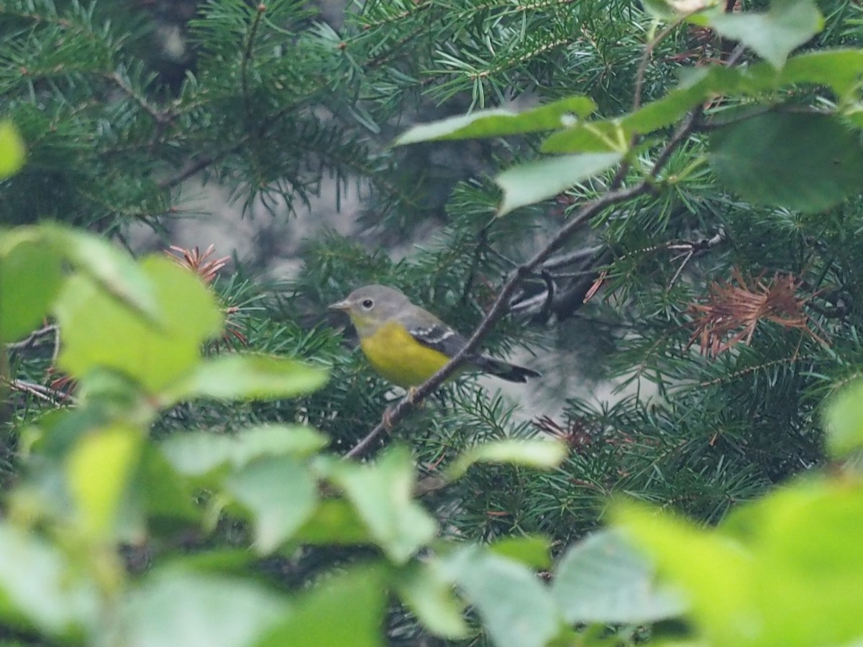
Jaw opening for the thin twig located at <517, 279> in cm? Approx. 0.6 cm.
In the actual world, the green leaf located at <500, 121> is how far from the thin twig located at <517, 279> in cm? Approx. 11.1 cm.
If I'm looking through this camera, how far away is the green leaf located at <500, 121> in cm? Approx. 74.1 cm.
How much distance separates the camera from the thin twig located at <517, 279> in cm? Approx. 82.5 cm.
Longest side of the green leaf located at <500, 121> — how long in cm? Approx. 9.7 cm.
